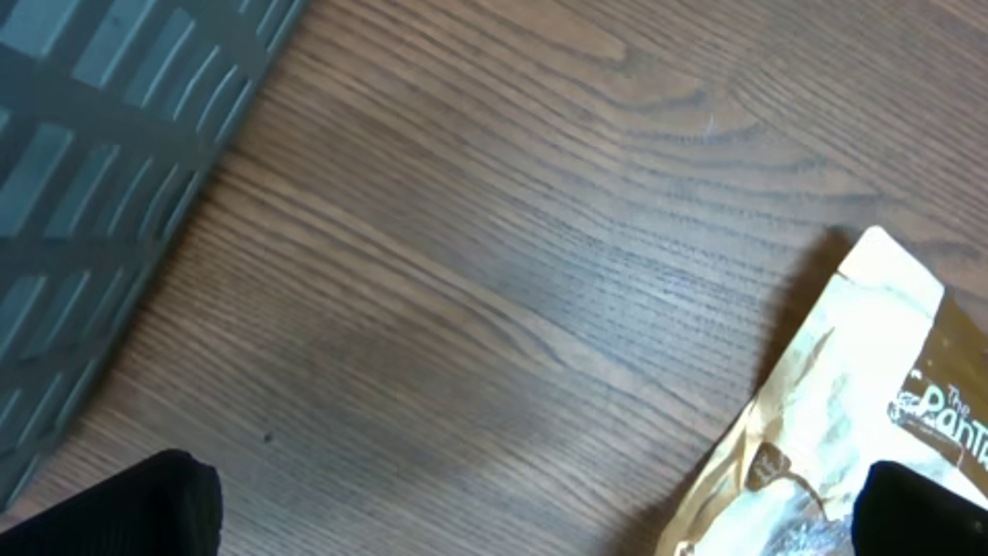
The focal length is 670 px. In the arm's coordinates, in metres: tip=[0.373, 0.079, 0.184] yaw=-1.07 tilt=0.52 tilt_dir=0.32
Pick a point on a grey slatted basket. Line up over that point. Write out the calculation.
Grey slatted basket: at (7, 67)
Spot straight below the gripper: (482, 356)
Gap right in the image ≈ -0.092 m
Gap up in the image ≈ 0.067 m
Image right, in the arm's axes = (cos(yaw), sin(yaw)) = (cos(-1.07), sin(-1.07)) = (0.480, -0.877)
Image up, in the arm's axes = (-sin(yaw), cos(yaw)) = (0.877, 0.480)
Move = gap right × image right + gap up × image up = -0.092 × (0.480, -0.877) + 0.067 × (0.877, 0.480) = (0.015, 0.113) m
Target = tip + move = (0.373, 0.079) + (0.015, 0.113) = (0.388, 0.192) m
Length of the move = √(0.015² + 0.113²) = 0.114 m
Lined up already (within 0.02 m)? 0.114 ≥ 0.02, so no
